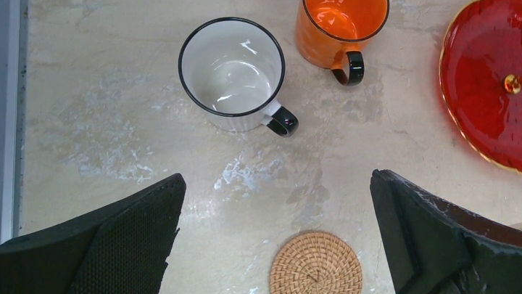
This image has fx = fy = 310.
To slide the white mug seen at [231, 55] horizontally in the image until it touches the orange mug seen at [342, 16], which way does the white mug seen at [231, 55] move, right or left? Right
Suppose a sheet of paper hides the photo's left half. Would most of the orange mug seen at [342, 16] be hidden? No
